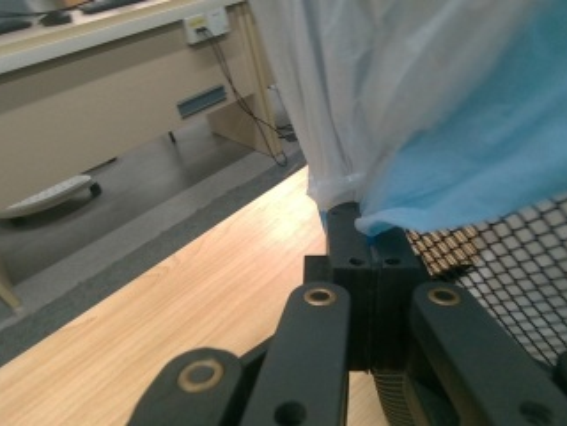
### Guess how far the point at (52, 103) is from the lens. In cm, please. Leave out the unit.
123

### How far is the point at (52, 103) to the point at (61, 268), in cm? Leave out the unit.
60

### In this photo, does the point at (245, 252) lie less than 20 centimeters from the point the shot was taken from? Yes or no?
No.

